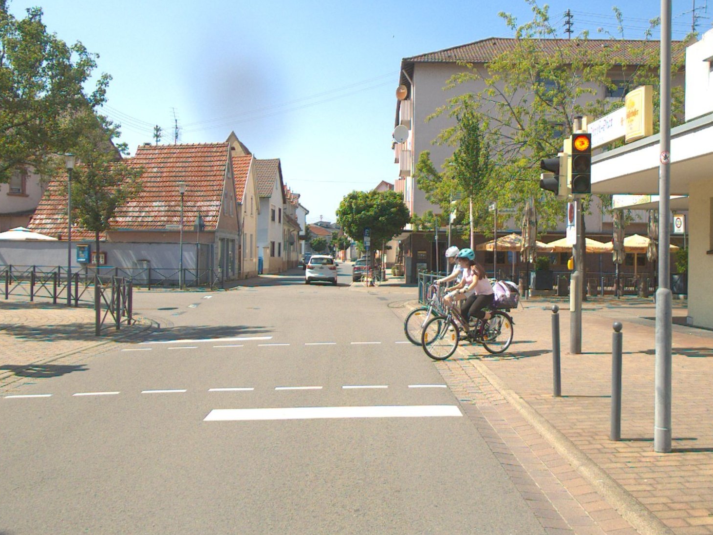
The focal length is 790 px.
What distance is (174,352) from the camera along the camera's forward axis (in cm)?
1253

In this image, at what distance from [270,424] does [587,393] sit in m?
3.28

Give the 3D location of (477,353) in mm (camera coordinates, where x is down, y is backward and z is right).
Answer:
(1195, -11410, 1760)

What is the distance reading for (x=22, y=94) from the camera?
15.9 meters

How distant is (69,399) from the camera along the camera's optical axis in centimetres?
864

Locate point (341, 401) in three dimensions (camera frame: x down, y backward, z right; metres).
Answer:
(1.30, -8.05, -0.15)

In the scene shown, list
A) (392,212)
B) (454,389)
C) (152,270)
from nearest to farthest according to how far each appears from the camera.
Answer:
(454,389) < (152,270) < (392,212)

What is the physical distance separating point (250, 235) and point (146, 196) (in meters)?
9.48

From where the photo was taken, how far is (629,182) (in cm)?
1567

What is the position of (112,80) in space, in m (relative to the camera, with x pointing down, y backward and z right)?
(-3.75, -16.68, -5.14)

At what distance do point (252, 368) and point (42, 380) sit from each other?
2662 mm

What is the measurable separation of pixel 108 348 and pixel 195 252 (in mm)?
25037

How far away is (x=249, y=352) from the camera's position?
39.5 feet

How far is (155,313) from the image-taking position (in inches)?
924

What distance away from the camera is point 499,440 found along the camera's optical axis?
6436 mm

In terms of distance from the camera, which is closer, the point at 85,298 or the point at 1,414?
the point at 1,414

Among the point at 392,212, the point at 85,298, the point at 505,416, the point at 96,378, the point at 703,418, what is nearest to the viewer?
the point at 703,418

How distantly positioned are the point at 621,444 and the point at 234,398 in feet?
13.3

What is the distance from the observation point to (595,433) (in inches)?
250

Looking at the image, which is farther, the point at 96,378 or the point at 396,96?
the point at 396,96

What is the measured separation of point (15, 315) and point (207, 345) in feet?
32.1

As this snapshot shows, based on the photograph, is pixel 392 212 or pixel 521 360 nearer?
pixel 521 360

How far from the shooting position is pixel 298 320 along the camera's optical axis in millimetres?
18656
